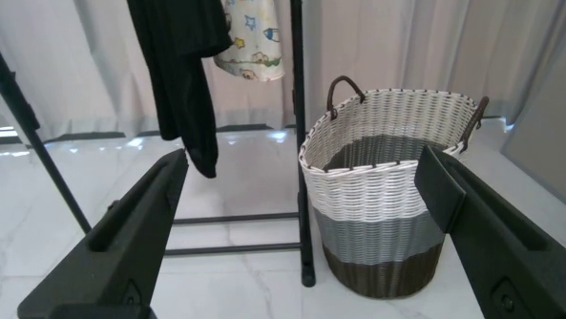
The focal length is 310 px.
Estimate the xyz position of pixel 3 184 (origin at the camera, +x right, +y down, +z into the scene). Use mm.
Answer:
(-1269, 115, 1368)

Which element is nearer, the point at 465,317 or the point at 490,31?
the point at 465,317

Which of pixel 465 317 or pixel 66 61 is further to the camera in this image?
pixel 66 61

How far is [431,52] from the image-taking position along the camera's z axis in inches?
57.41

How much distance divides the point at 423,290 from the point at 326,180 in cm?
49.1

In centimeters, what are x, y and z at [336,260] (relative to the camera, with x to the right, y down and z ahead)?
(13.8, 26.2, 80.1)

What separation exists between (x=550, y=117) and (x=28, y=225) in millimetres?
2007

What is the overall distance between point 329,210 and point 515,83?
1464mm

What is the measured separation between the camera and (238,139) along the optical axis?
1599 millimetres

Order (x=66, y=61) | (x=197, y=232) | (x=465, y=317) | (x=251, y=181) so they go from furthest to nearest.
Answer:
(x=66, y=61), (x=251, y=181), (x=197, y=232), (x=465, y=317)

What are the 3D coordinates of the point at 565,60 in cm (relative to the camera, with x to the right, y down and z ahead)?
(101.5, -35.5, 111.8)

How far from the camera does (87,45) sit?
1.453 metres

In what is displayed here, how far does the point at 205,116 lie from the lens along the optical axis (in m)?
0.804

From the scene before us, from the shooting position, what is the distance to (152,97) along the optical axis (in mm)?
1658

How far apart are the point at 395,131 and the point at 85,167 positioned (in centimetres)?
140.5

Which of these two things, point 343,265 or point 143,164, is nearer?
point 343,265

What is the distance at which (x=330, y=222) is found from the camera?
68.0 cm

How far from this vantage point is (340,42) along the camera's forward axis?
1472 millimetres

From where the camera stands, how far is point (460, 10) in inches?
52.82

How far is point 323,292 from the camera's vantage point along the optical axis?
85.0 centimetres

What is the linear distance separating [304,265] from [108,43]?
1.387 m

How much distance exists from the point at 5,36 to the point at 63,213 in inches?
37.35

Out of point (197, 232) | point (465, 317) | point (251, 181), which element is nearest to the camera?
point (465, 317)
